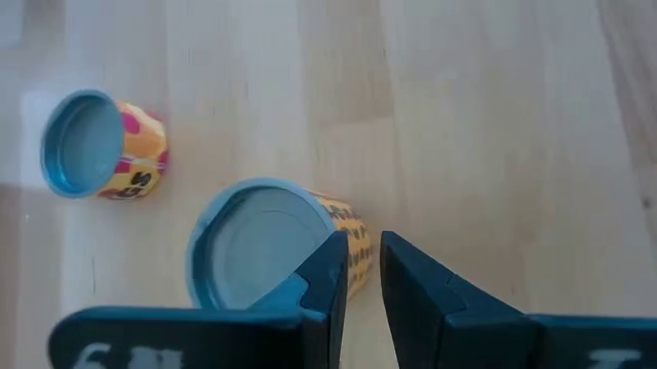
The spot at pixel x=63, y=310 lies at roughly 22.4 centimeters from the camera.
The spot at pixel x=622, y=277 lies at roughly 13.3 centimeters from the camera.
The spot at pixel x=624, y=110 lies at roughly 13.9 centimeters from the camera.
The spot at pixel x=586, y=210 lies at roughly 13.9 centimeters from the camera.
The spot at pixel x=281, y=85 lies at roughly 19.0 centimeters from the camera.
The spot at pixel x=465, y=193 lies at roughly 15.4 centimeters from the camera.
